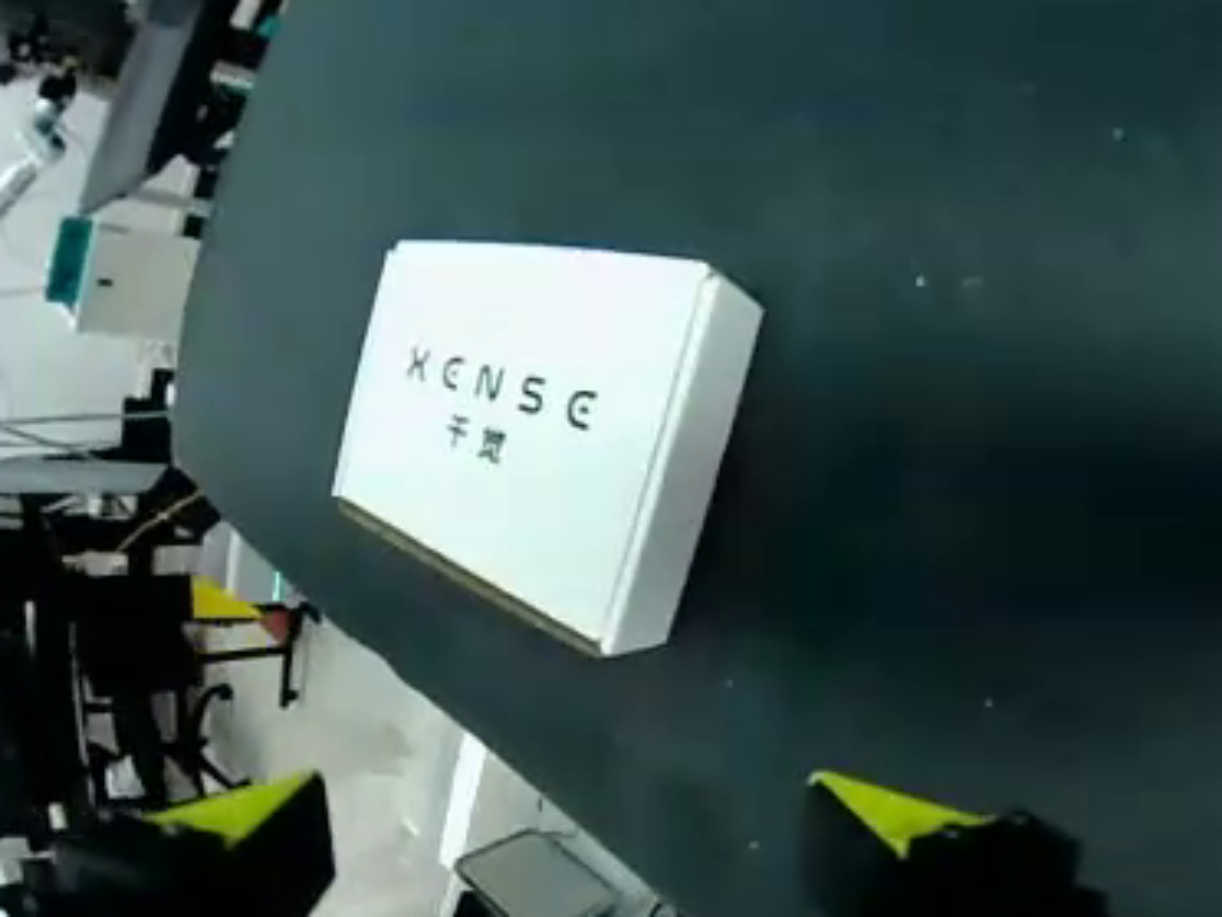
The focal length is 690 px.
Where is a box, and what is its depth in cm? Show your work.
Location: (543, 432)
Edges: (486, 593), (584, 252)
Apparent span = √((584 - 486)² + (593 - 252)²) = 355 px
Actual span ≈ 15.1 cm
Depth = focal length · actual span / apparent span = 690 · 15.1 / 355 = 29.3 cm
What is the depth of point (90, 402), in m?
2.52
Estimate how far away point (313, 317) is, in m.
0.49
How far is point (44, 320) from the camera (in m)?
2.21
